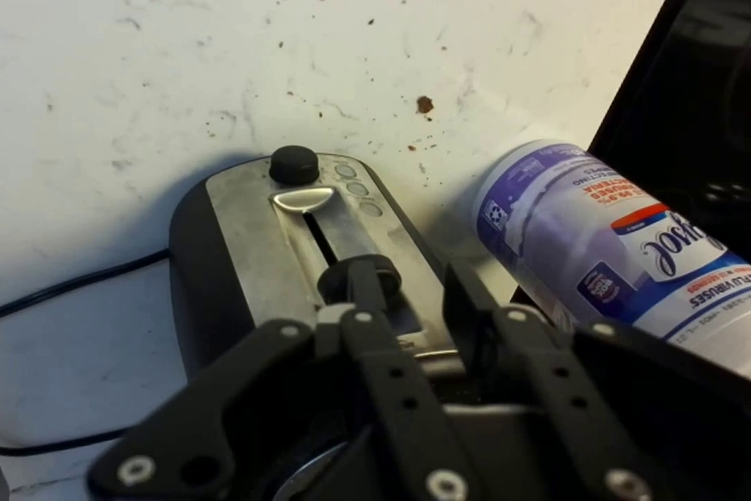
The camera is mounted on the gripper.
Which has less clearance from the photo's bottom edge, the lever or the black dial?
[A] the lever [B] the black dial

[A]

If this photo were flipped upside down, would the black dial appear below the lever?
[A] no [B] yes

[B]

